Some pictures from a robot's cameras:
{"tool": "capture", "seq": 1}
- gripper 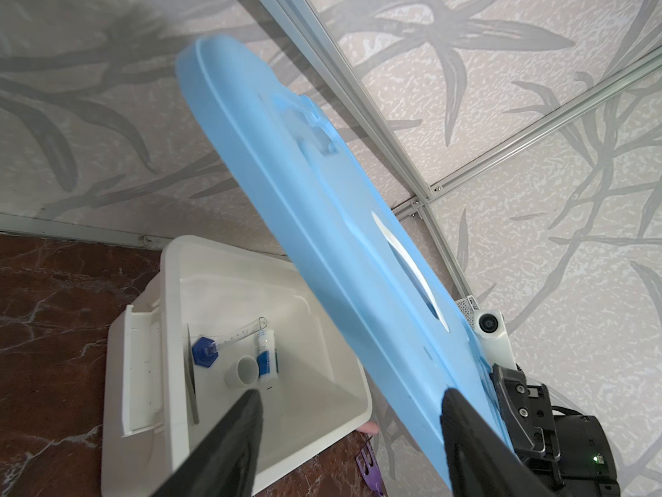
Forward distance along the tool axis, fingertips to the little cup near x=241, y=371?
It's 27.5 centimetres.
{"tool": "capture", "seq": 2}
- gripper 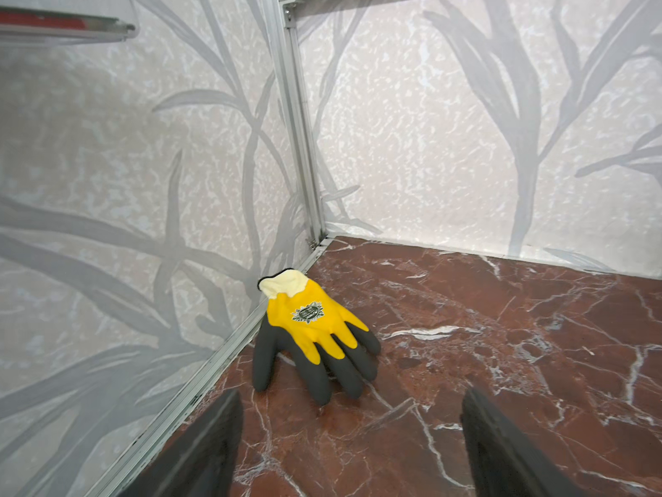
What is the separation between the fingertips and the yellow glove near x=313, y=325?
roughly 26.9 centimetres
